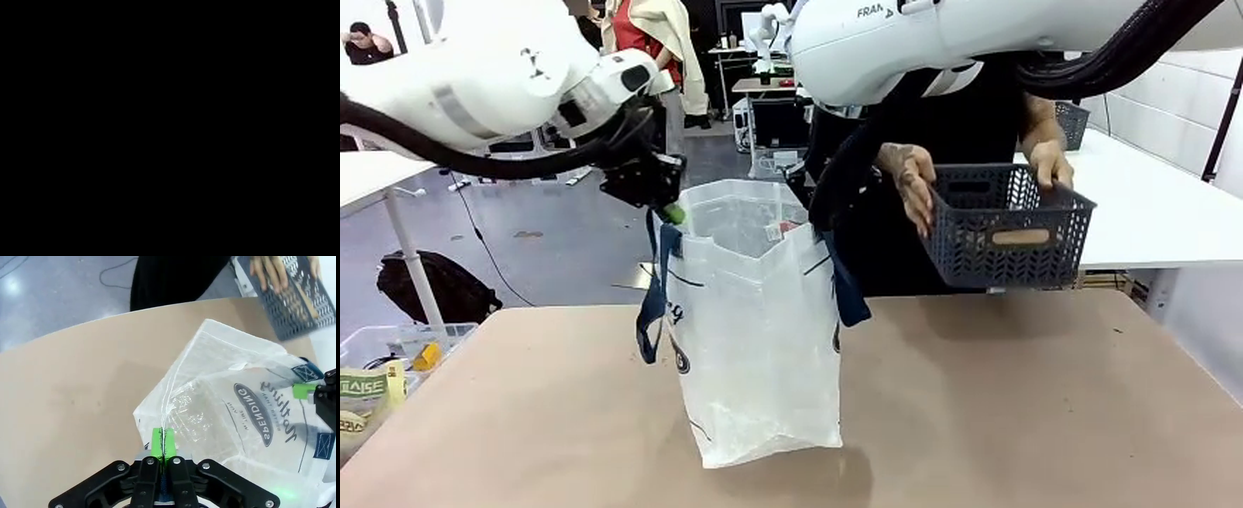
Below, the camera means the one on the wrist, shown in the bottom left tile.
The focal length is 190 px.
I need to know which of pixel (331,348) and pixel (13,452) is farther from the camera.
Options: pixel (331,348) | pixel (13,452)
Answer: pixel (331,348)
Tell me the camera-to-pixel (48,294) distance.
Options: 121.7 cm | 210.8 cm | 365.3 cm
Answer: 121.7 cm
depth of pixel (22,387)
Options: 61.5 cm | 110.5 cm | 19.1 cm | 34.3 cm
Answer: 34.3 cm
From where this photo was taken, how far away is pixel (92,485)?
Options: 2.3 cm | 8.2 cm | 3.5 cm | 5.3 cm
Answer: 8.2 cm
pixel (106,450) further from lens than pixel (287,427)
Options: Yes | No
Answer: Yes
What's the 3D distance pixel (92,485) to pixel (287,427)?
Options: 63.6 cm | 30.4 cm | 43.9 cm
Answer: 30.4 cm
